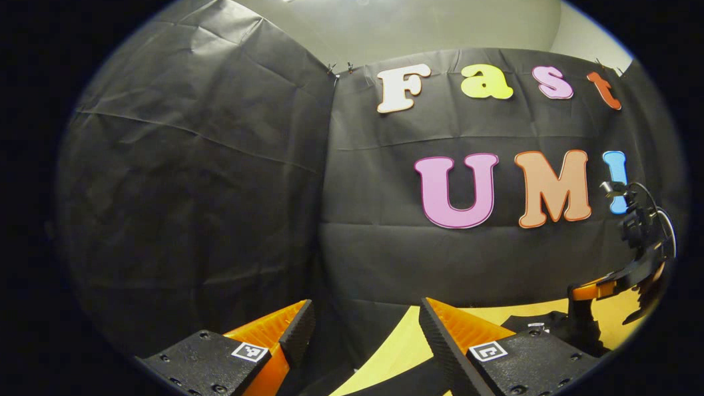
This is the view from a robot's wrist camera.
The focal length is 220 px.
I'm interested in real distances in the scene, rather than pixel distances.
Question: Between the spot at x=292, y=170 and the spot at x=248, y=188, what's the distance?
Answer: 22.4 cm.

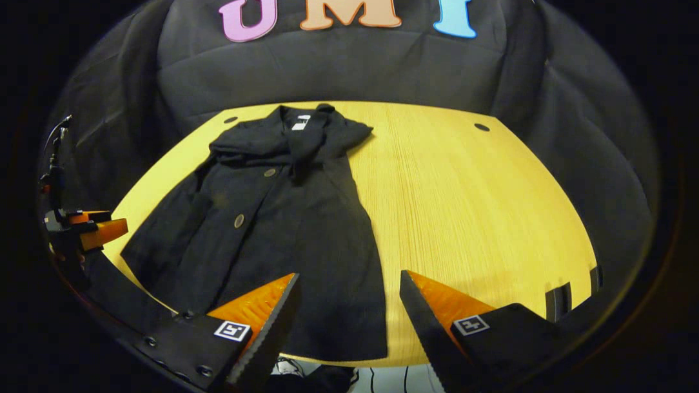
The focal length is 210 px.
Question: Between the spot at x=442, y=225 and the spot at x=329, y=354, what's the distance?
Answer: 22.0 cm.

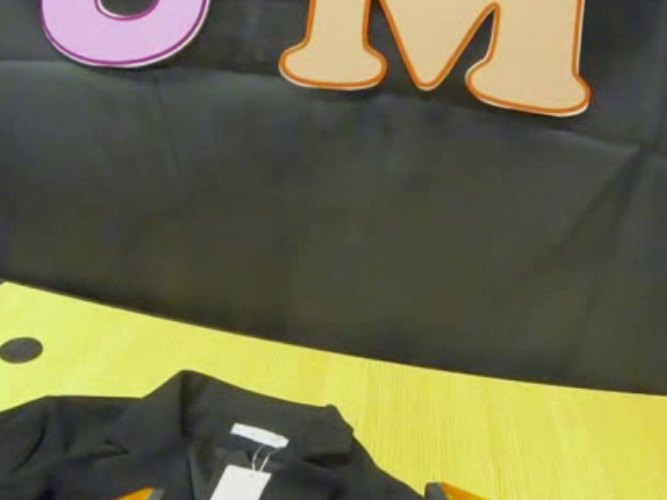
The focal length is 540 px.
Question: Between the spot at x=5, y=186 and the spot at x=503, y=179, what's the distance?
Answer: 68.5 cm.

